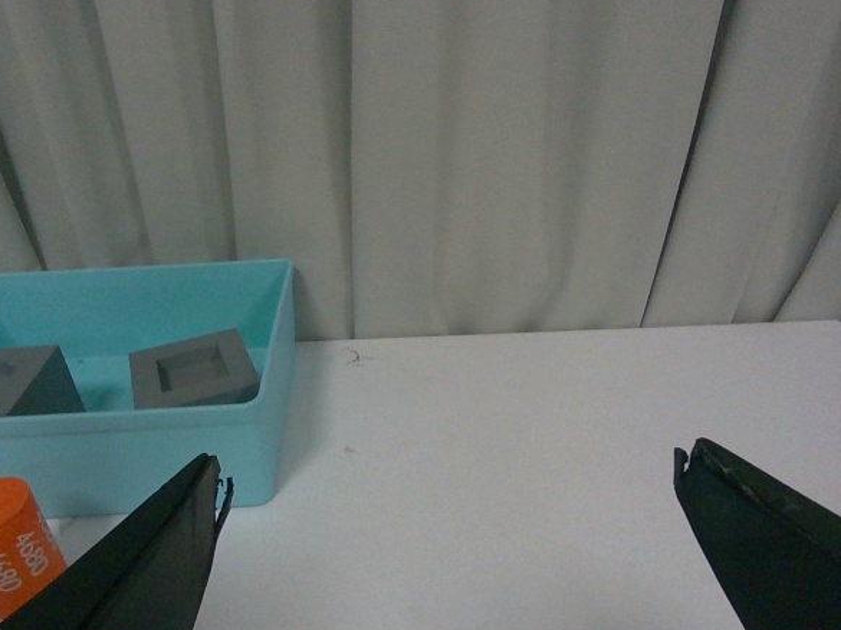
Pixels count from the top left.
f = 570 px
Query: Which side, left or right, should the arm veer to avoid clipping the square-recess cube at pixel 206,370?
Result: right
Query: Suppose two copies of the square-recess cube at pixel 206,370 slid sideways at the same speed in opposite directions. Which way, right or left, is the one that exits the photo last going?
Result: right
